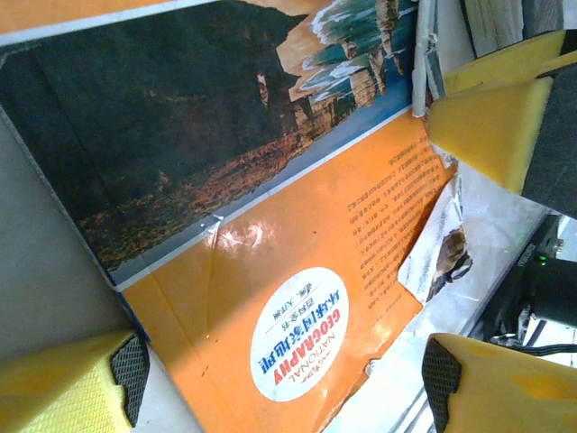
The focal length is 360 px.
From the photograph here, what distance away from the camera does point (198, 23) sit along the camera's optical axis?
8.6 centimetres

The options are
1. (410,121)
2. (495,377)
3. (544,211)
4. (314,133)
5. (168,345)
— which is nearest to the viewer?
(495,377)

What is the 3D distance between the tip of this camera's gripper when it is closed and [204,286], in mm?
28

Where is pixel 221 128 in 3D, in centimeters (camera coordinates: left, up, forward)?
(1.6, 2.4, 9.5)

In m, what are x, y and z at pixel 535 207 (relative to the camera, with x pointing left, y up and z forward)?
(-0.258, 0.012, 0.357)

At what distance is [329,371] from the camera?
0.14 m

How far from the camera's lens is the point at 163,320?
0.09m

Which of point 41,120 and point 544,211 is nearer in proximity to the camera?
point 41,120

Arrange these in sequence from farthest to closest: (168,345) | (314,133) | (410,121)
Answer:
(410,121)
(314,133)
(168,345)

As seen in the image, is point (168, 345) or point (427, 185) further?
point (427, 185)

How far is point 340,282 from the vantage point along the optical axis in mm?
139

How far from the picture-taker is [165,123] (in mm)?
85

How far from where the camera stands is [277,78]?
4.08 inches

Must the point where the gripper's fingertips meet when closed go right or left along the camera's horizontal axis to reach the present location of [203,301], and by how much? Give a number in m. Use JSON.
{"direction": "left", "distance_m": 0.023}

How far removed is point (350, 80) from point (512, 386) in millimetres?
101

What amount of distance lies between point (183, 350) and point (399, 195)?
0.11m

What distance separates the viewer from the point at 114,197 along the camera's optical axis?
8.0 cm

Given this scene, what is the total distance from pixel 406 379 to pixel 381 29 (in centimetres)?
19.0

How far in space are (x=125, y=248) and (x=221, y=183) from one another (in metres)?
0.03

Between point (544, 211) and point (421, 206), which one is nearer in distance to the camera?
point (421, 206)

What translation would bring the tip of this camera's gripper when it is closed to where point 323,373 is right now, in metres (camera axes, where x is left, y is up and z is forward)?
(-0.016, -0.028, 0.048)

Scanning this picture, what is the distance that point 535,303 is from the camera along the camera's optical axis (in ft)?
1.09

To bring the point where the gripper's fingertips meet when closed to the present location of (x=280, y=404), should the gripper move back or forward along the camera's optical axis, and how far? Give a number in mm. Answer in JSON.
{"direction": "forward", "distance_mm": 35}

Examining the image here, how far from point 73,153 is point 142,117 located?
0.02 m

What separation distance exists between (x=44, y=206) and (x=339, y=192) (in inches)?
3.54

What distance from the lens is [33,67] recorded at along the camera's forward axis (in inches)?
2.65

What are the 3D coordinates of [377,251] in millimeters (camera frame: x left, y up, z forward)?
(-40, -14, 151)
